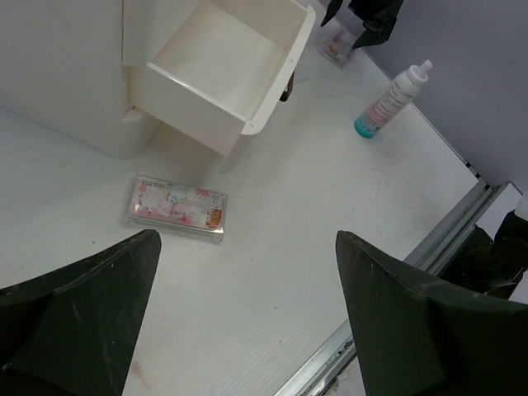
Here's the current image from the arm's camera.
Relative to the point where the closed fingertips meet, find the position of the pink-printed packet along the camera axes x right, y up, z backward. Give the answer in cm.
(-11.0, 1.5, -23.2)
